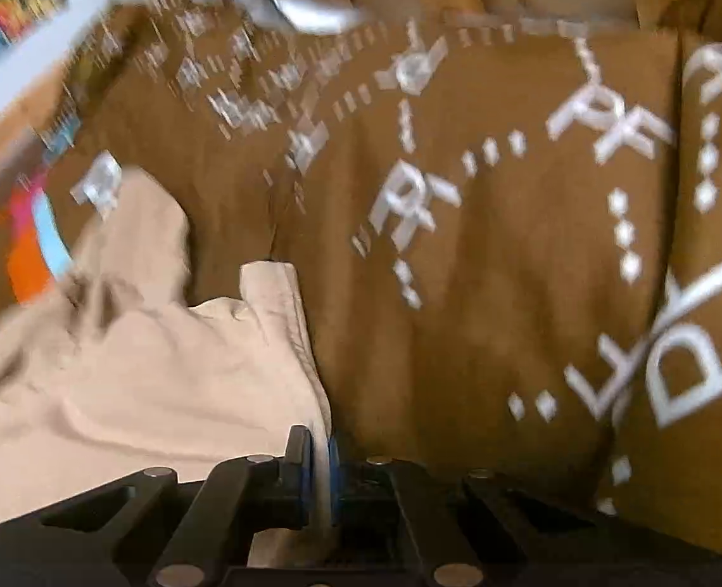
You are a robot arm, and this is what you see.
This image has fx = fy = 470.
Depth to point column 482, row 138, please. 15.1 cm
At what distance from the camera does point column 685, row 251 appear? 8.6 cm
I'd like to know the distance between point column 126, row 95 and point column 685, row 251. 59.5 cm
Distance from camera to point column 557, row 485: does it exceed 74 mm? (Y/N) Y
